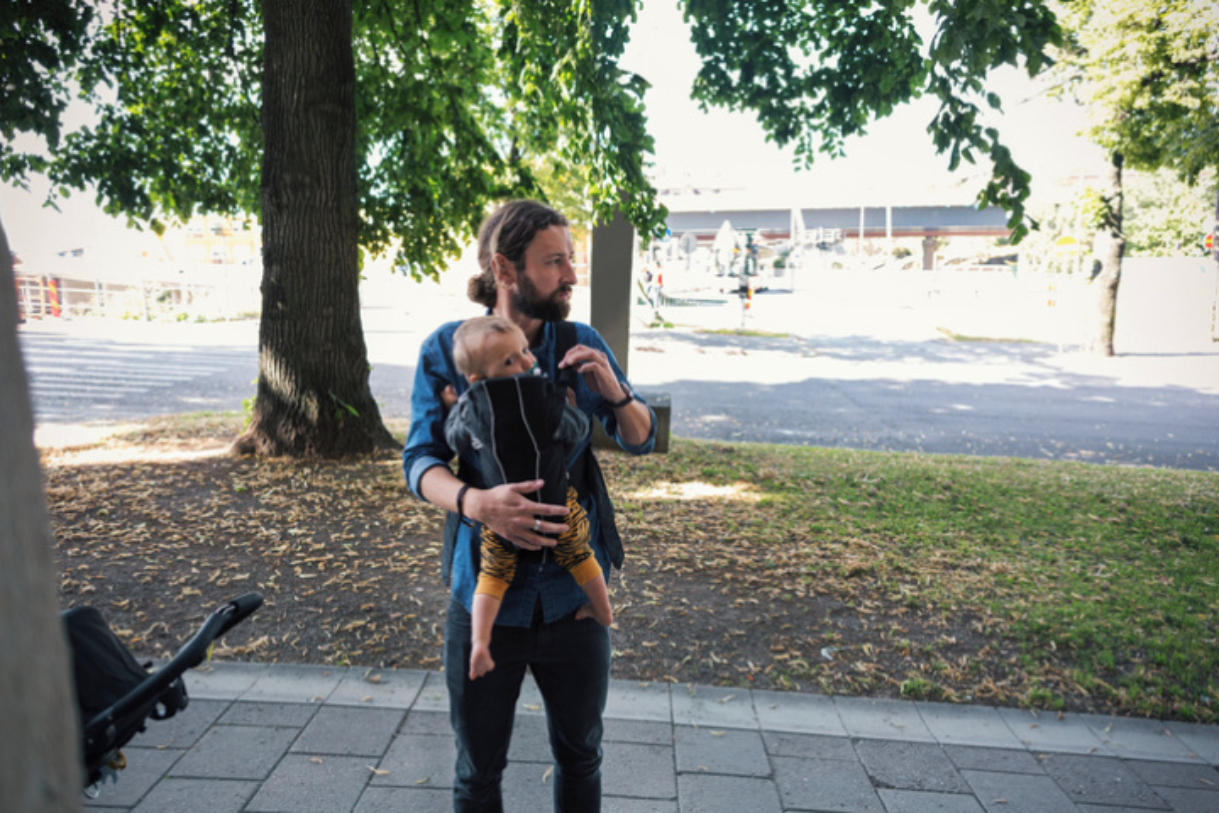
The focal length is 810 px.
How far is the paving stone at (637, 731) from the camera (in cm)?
341.2
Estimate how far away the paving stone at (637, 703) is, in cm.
367.8
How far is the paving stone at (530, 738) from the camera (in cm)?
330.0
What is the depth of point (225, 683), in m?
3.758
